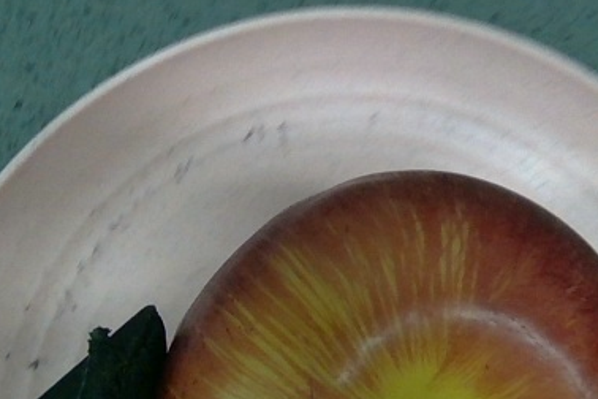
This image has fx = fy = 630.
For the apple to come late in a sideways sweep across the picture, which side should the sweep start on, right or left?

left

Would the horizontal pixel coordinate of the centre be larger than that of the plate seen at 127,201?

yes

